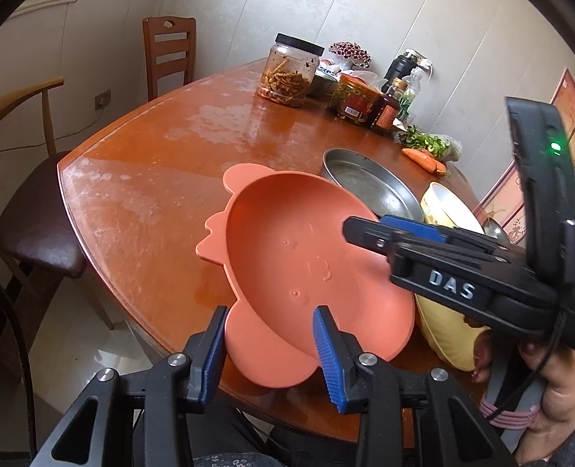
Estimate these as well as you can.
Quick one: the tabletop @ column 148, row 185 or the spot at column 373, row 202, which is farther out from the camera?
spot at column 373, row 202
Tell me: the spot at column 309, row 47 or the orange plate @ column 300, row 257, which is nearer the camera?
orange plate @ column 300, row 257
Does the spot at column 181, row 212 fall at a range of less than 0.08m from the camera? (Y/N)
N.
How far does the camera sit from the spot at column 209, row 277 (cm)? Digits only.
14.3
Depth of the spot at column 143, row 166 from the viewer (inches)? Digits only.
7.4
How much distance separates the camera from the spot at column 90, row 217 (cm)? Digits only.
13.5
